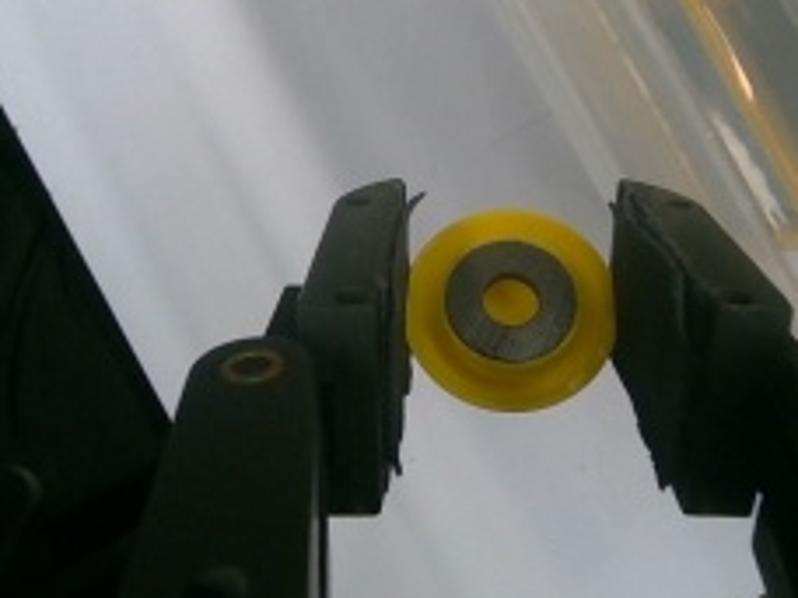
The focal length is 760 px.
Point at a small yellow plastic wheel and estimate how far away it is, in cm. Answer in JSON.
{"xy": [509, 319], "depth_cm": 8.9}
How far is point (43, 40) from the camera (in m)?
0.392
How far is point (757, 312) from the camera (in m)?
0.072
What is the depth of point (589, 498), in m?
0.403
